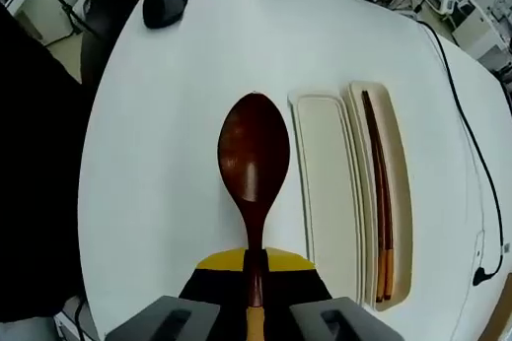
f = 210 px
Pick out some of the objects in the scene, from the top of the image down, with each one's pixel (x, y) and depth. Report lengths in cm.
1. beige case lid: [328, 163], 18.5 cm
2. brown wooden chopstick: [385, 275], 15.1 cm

